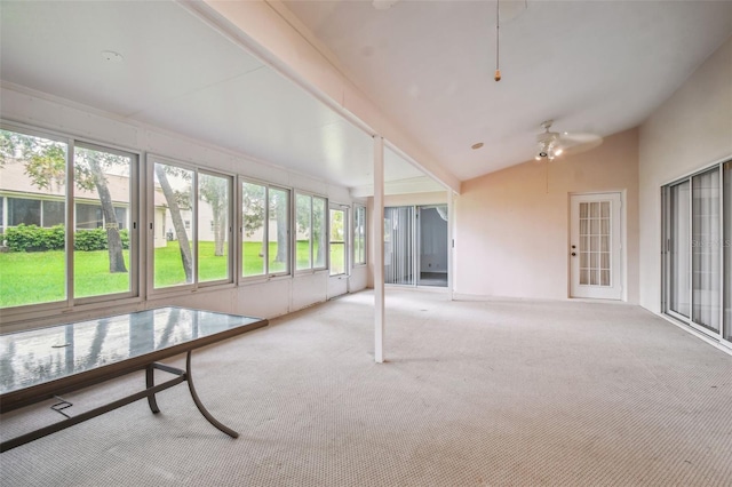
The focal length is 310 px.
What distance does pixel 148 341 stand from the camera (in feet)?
5.50

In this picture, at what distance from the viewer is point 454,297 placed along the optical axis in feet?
22.0

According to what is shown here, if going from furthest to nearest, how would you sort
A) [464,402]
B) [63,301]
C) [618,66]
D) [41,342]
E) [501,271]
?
[501,271] → [618,66] → [63,301] → [464,402] → [41,342]

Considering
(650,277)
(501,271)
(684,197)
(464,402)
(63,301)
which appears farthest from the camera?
(501,271)

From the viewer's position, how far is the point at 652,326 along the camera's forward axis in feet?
14.4

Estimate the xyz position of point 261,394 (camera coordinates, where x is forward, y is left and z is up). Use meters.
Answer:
(2.49, 0.84, -1.21)

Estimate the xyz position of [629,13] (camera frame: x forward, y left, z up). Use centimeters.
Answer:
(261, -221, 193)

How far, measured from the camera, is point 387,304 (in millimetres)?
6012

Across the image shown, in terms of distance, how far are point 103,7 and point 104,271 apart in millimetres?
2406

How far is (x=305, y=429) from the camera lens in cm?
203

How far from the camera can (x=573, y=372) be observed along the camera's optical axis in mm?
2908

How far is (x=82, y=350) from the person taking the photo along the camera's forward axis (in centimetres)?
154

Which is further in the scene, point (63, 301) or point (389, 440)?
point (63, 301)

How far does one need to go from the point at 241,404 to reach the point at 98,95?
286cm

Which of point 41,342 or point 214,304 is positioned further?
point 214,304

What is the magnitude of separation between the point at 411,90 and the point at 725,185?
3.66 meters

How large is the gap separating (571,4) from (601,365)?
317 centimetres

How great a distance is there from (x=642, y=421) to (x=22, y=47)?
4771 mm

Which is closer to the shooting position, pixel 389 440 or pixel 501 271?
pixel 389 440

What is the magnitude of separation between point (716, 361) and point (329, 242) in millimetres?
5721

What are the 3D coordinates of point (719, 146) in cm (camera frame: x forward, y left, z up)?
(344, -390, 107)

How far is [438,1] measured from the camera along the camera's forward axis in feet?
6.61

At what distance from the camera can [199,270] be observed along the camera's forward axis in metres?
4.02
